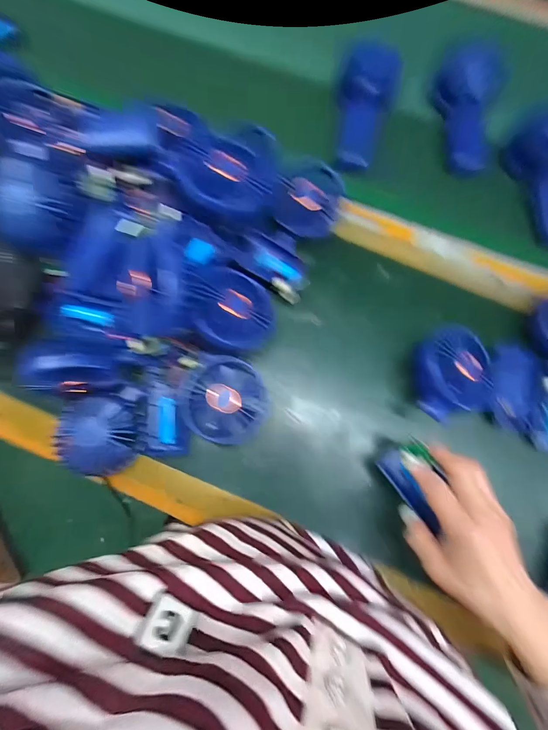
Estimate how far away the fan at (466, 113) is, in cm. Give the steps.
Edge pixels: (477, 40), (451, 173)
Actual size: about 18.8 cm
Size in pixels = sqrt((477 - 451)^2 + (173 - 40)^2) = 136 px
Focal length: about 330 px
Depth = focal length * actual size / size in pixels = 330 * 18.8 / 136 = 45.6 cm
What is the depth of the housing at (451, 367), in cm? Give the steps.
Edge pixels: (444, 326), (444, 419)
Actual size: about 9.9 cm
Size in pixels = 419 - 326 = 93 px
Depth = focal length * actual size / size in pixels = 330 * 9.9 / 93 = 35.1 cm
